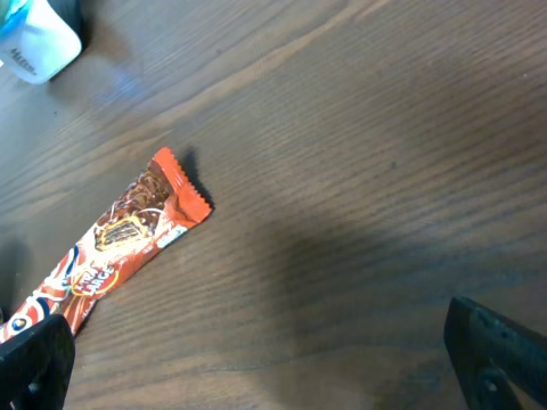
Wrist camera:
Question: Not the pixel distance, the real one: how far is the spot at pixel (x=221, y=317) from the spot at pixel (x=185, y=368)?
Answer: Approximately 30 mm.

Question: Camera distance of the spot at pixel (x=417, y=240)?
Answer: The camera is 149 mm from the spot at pixel (x=417, y=240).

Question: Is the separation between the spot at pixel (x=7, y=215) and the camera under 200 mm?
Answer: no

